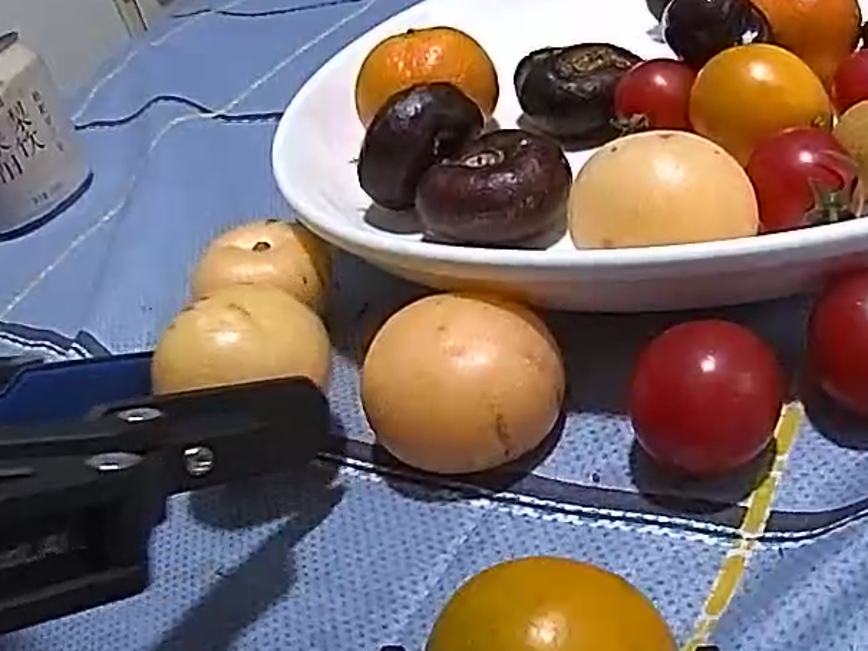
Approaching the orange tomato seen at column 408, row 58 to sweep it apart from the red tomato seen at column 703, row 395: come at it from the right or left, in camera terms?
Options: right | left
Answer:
right
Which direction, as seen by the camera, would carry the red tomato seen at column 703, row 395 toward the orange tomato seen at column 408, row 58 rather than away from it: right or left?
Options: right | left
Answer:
left
